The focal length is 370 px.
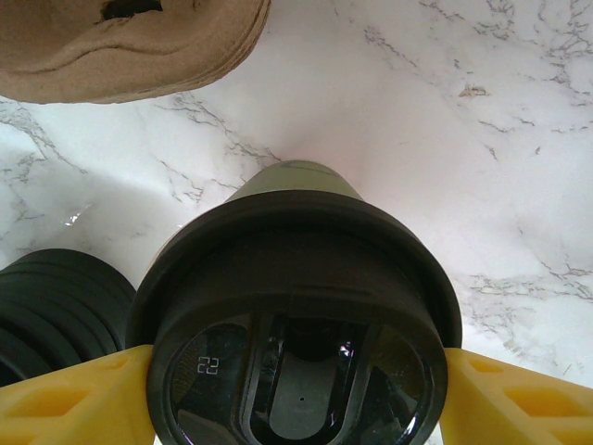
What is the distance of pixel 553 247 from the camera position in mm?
213

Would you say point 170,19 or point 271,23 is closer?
point 170,19

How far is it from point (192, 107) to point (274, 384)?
14.8cm

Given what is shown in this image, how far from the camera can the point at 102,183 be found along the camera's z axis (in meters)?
0.197

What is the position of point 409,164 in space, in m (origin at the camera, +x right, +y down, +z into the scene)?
(0.060, -0.033, 0.194)

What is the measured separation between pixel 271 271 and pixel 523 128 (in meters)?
0.179

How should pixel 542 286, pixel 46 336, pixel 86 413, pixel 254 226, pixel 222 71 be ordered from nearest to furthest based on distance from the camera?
pixel 86 413
pixel 254 226
pixel 222 71
pixel 46 336
pixel 542 286

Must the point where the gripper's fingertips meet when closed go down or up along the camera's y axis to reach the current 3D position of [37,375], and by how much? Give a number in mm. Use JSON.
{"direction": "down", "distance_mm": 22}

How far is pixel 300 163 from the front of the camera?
7.28 inches

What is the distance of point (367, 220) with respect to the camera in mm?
82

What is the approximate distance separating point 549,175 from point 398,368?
0.576 ft

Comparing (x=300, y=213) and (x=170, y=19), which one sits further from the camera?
(x=170, y=19)

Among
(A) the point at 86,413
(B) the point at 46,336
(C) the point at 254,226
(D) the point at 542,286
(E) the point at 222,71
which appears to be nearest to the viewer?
(A) the point at 86,413

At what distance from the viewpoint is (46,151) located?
7.50 inches

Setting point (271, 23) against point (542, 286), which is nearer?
point (271, 23)

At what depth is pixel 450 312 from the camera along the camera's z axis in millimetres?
92

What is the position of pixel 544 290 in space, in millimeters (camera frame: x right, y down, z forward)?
(154, 40, 224)

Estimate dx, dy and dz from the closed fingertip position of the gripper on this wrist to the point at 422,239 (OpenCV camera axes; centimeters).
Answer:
(7.3, -2.8, 11.8)

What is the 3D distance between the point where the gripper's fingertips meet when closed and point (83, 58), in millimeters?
105

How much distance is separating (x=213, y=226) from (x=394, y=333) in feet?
0.147

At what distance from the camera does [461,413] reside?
7.6 cm

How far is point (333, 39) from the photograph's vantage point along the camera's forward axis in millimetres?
172

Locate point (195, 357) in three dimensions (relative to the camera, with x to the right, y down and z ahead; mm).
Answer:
(-21, 28, 77)

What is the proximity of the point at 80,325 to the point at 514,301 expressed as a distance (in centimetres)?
24.5

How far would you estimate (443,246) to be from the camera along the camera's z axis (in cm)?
21.2

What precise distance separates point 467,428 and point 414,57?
16.1 centimetres

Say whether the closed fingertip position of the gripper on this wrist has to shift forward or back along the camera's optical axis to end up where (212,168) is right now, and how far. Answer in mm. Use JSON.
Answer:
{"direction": "forward", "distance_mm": 101}
